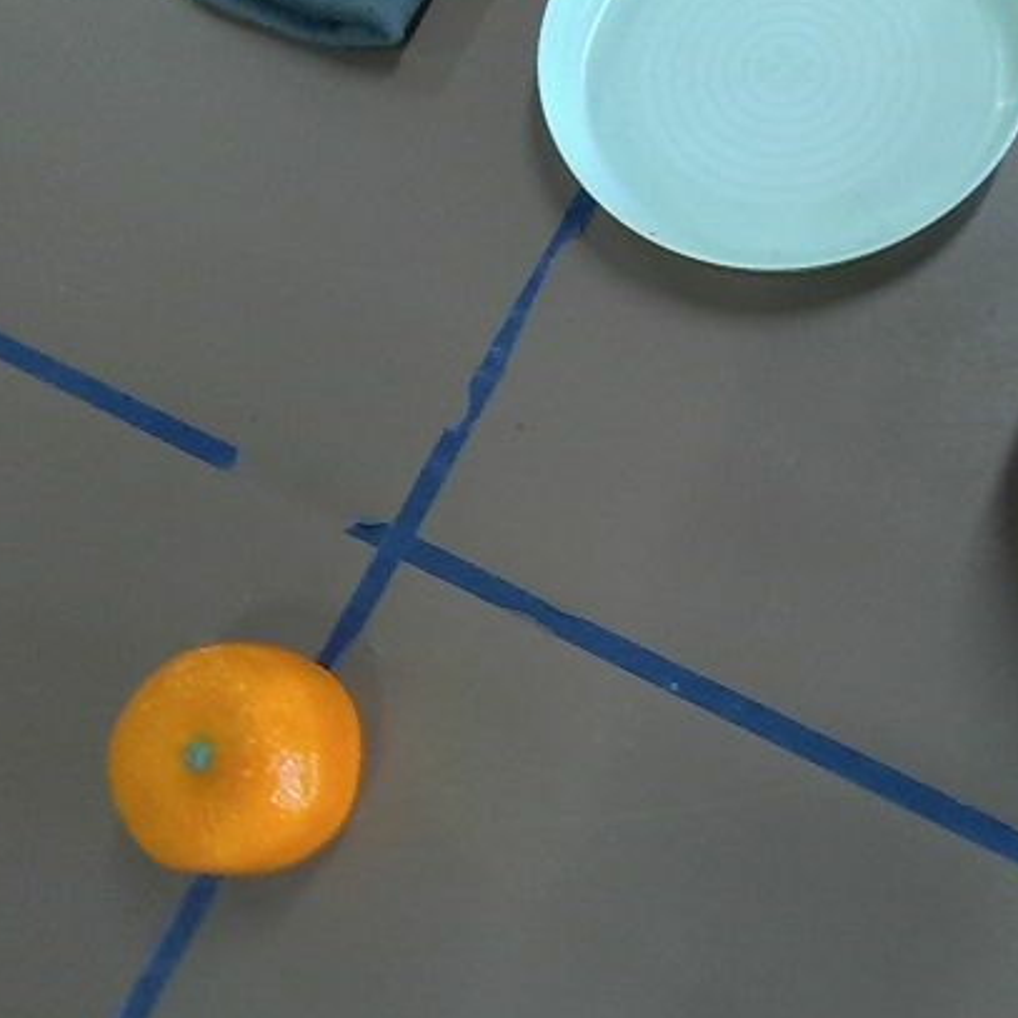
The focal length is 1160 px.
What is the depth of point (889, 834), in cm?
36.7
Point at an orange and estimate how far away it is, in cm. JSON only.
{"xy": [238, 746], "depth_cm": 34.4}
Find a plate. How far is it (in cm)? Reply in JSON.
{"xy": [784, 83], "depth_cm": 43.9}
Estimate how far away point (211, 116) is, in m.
0.471
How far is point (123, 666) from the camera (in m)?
0.413
